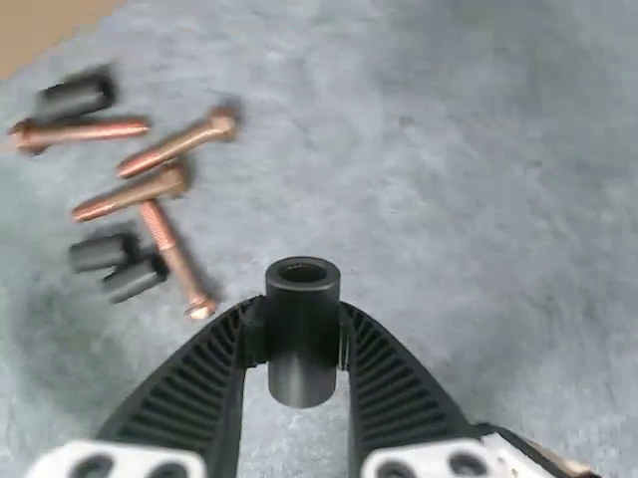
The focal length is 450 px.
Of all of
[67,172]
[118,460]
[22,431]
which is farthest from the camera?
[22,431]

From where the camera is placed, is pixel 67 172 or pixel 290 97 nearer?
pixel 290 97

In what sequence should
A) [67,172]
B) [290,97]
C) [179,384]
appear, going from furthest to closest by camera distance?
[67,172] → [290,97] → [179,384]

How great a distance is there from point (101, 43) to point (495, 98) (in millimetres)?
211

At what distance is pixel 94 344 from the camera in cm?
28.6

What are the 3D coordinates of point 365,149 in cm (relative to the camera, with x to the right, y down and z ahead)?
(2.7, -4.5, 24.2)

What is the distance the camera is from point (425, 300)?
0.26m

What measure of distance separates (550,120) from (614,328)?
0.382ft

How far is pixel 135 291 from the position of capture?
0.855 ft

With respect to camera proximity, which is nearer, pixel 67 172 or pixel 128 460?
pixel 128 460

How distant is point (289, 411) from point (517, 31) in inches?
9.63

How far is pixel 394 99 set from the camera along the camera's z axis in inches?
9.25

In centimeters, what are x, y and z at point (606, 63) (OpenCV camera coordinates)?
(14.2, -8.3, 22.0)

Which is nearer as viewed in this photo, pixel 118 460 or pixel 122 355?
pixel 118 460

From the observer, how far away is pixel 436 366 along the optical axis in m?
0.26

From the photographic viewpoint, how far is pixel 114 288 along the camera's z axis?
0.26 meters

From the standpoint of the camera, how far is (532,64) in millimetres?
224

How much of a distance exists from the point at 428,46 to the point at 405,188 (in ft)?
0.24

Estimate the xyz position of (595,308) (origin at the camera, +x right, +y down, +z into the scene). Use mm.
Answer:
(150, 40, 243)

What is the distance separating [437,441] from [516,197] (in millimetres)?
186

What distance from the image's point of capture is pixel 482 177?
238mm

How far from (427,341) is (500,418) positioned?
0.06 meters

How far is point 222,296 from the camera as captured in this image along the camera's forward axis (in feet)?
0.89
